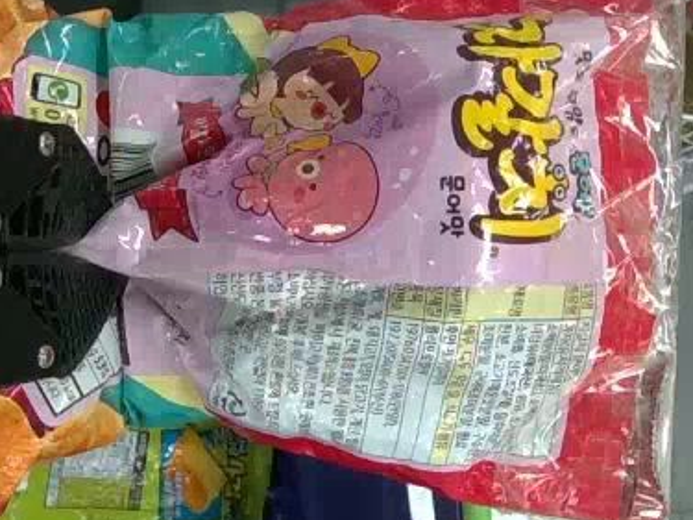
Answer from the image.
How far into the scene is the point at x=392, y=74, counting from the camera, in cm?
17.5 cm
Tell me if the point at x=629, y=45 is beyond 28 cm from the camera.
no
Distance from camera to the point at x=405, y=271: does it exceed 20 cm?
no
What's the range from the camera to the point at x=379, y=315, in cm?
17.2 cm
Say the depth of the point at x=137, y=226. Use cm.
16.7 cm
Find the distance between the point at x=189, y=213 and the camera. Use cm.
16.8 cm
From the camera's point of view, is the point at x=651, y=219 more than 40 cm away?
no
